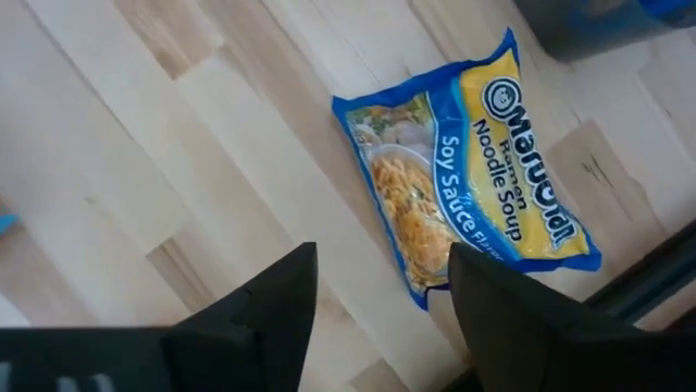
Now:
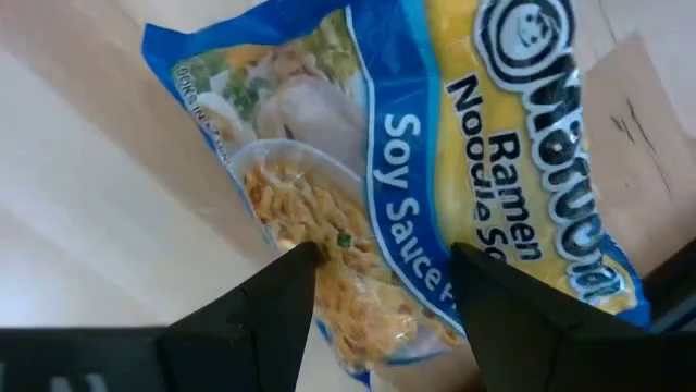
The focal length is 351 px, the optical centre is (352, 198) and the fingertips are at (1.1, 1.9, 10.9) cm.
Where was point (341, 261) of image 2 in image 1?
[417, 208]
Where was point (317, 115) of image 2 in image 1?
[411, 136]
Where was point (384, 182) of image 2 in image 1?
[441, 165]
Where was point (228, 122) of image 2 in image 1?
[370, 135]
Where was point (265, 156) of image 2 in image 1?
[385, 152]
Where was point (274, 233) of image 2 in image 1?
[383, 195]
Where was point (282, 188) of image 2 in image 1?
[390, 169]
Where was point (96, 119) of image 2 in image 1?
[299, 136]
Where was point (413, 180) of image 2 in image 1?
[456, 165]
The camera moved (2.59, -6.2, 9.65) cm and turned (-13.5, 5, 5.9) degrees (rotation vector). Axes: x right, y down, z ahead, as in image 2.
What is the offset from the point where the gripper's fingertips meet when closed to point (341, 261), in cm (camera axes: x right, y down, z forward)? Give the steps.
In image 1: (417, 208)
Lens distortion: small
Without the rotation = (417, 208) rotated by (13.5, -5, -5.9) degrees = (383, 119)
Disparity in y = 119 - 261 = -142 px
Pixels from centre = 119 - 198 = -79 px
Depth = (focal length × move down - pixels from centre × move ahead) / disparity = (351 × (-6.2) - (-79) × 9.65) / (-142) = (-2176.2 - (-762.35)) / (-142) = -1413.85 / (-142) = 10.0 cm
Right of the camera = (x - centre x) × depth / focal length = (341 - 352) × 10.0 / 351 = -0.3 cm
Down from the camera = (y - centre y) × depth / focal length = (261 - 198) × 10.0 / 351 = 1.8 cm
From the fingertips = (right, down, depth) - fingertips = (-0.3, 1.8, 10.0) - (1.1, 1.9, 10.9) = (-1.4, -0.1, -0.9) cm
Between the fingers? yes
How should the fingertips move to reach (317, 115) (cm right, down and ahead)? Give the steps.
In image 1: (411, 136)
Lens distortion: small
Without the rotation = (411, 136) rotated by (13.5, -5, -5.9) degrees = (371, 42)
Disparity in y = 42 - 115 = -73 px
Pixels from centre = 42 - 198 = -156 px
Depth = (focal length × move down - pixels from centre × move ahead) / disparity = (351 × (-6.2) - (-156) × 9.65) / (-73) = (-2176.2 - (-1505.4)) / (-73) = -670.8 / (-73) = 9.2 cm
Right of the camera = (x - centre x) × depth / focal length = (317 - 352) × 9.2 / 351 = -0.9 cm
Down from the camera = (y - centre y) × depth / focal length = (115 - 198) × 9.2 / 351 = -2.2 cm
From the fingertips = (right, down, depth) - fingertips = (-0.9, -2.2, 9.2) - (1.1, 1.9, 10.9) = (-2.0, -4.1, -1.7) cm
Between the fingers? no
